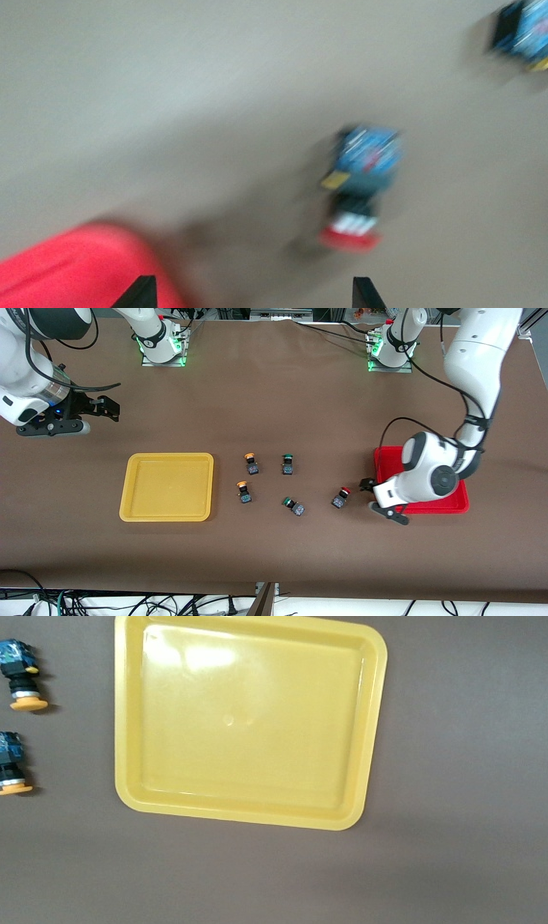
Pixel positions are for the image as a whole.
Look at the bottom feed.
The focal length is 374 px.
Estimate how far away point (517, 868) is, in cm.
56.7
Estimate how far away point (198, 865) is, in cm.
54.5
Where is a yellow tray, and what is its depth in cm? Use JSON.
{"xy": [245, 716], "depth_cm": 50.0}
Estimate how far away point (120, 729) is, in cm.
47.7
